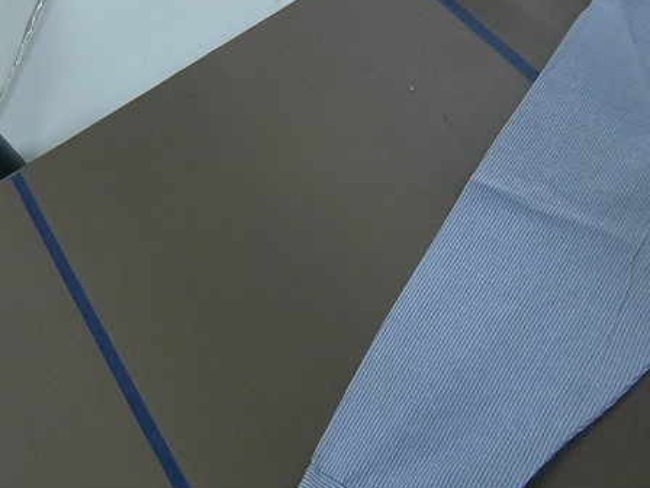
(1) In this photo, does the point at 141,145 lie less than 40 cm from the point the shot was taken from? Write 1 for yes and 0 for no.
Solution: 0
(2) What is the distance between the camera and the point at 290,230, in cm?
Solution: About 52.4 cm.
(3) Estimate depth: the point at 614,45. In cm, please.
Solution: 56.7 cm, roughly.
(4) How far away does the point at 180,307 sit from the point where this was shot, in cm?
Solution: About 50.4 cm.
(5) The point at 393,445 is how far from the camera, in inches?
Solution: That's 17.4 in.
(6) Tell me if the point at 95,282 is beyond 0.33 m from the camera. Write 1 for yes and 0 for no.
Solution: 1
